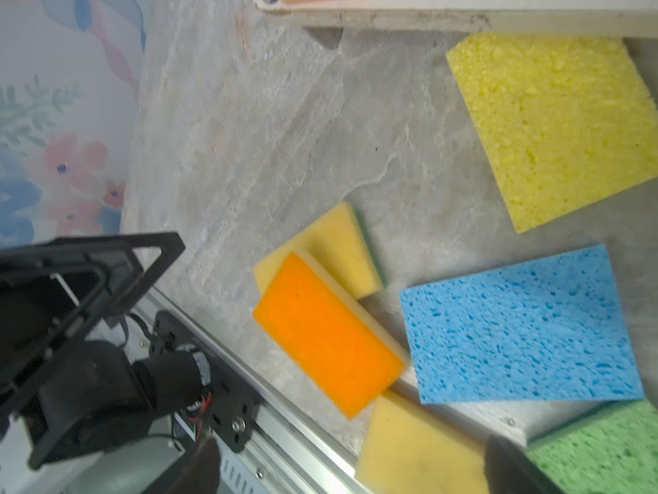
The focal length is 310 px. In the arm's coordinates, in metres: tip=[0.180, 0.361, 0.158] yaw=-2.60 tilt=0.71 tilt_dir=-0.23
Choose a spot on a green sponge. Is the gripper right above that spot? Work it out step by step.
Green sponge: pixel (621, 463)
Spot straight below the gripper: (462, 361)
Offset right in the image ≈ 0.081 m
Offset up in the image ≈ -0.038 m
Image right, in the arm's axes = (cos(yaw), sin(yaw)) = (cos(-2.60), sin(-2.60)) = (-0.857, -0.516)
Image up, in the arm's axes = (-sin(yaw), cos(yaw)) = (0.516, -0.857)
Move = offset right × image right + offset up × image up = 0.081 × (-0.857, -0.516) + (-0.038) × (0.516, -0.857) = (-0.089, -0.009) m
Goal = tip + move = (0.180, 0.361) + (-0.089, -0.009) = (0.091, 0.352) m
Distance to move = √((-0.089)² + (-0.009)²) = 0.089 m
Lined up (within 0.02 m)? 0.089 ≥ 0.02, so no
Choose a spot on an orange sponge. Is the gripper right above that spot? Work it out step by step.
Orange sponge: pixel (312, 317)
Spot straight below the gripper: (462, 361)
Offset right in the image ≈ -0.104 m
Offset up in the image ≈ 0.024 m
Image right, in the arm's axes = (cos(yaw), sin(yaw)) = (cos(-2.60), sin(-2.60)) = (-0.857, -0.516)
Image up, in the arm's axes = (-sin(yaw), cos(yaw)) = (0.516, -0.857)
Move = offset right × image right + offset up × image up = -0.104 × (-0.857, -0.516) + 0.024 × (0.516, -0.857) = (0.102, 0.033) m
Goal = tip + move = (0.180, 0.361) + (0.102, 0.033) = (0.282, 0.394) m
Distance to move = √(0.102² + 0.033²) = 0.107 m
Lined up (within 0.02 m)? 0.107 ≥ 0.02, so no
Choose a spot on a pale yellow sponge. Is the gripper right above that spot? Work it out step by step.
Pale yellow sponge: pixel (575, 133)
Spot straight below the gripper: (462, 361)
Offset right in the image ≈ 0.061 m
Offset up in the image ≈ 0.127 m
Image right, in the arm's axes = (cos(yaw), sin(yaw)) = (cos(-2.60), sin(-2.60)) = (-0.857, -0.516)
Image up, in the arm's axes = (-sin(yaw), cos(yaw)) = (0.516, -0.857)
Move = offset right × image right + offset up × image up = 0.061 × (-0.857, -0.516) + 0.127 × (0.516, -0.857) = (0.013, -0.140) m
Goal = tip + move = (0.180, 0.361) + (0.013, -0.140) = (0.193, 0.221) m
Distance to move = √(0.013² + (-0.140)²) = 0.141 m
Lined up (within 0.02 m)? 0.141 ≥ 0.02, so no
